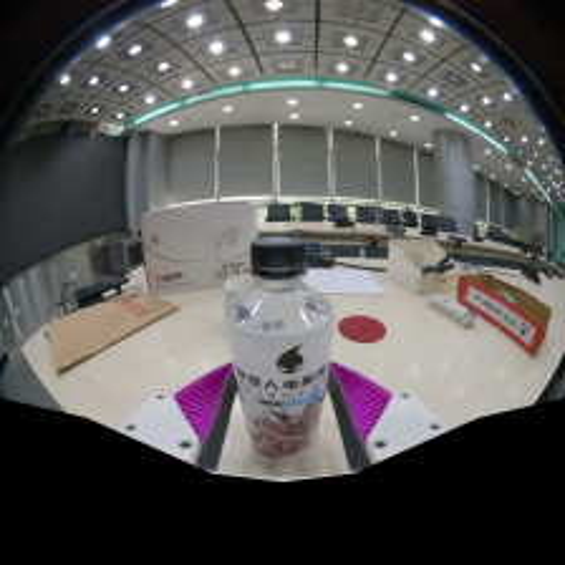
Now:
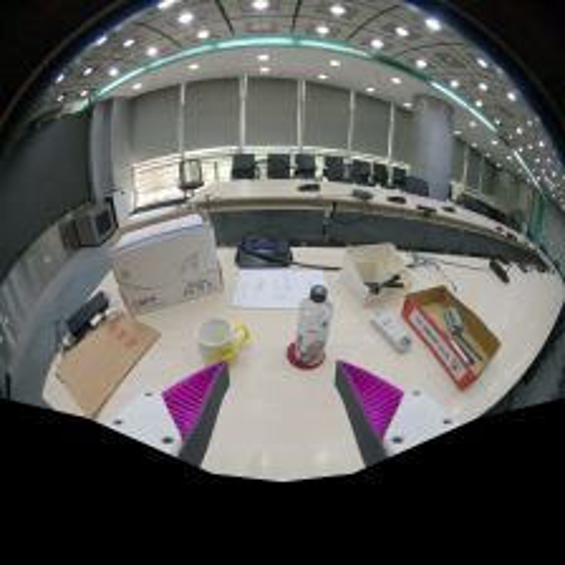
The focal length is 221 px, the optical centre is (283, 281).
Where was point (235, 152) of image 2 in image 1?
[270, 202]
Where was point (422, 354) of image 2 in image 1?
[487, 328]
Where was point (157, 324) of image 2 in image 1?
[179, 300]
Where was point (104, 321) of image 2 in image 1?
[118, 296]
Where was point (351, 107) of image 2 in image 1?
[377, 154]
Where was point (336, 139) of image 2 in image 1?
[366, 189]
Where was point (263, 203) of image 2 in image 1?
[299, 237]
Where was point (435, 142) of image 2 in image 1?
[457, 178]
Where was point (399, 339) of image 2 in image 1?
[464, 312]
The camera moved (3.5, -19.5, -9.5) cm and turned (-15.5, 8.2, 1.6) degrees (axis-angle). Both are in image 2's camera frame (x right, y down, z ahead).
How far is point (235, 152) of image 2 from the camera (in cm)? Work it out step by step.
Match in image 1: (270, 202)
Lens distortion: too large to triangulate
Estimated depth ≈ 423.1 cm
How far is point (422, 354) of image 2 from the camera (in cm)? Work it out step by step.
Match in image 1: (487, 328)
Lens distortion: too large to triangulate
Estimated depth ≈ 48.3 cm
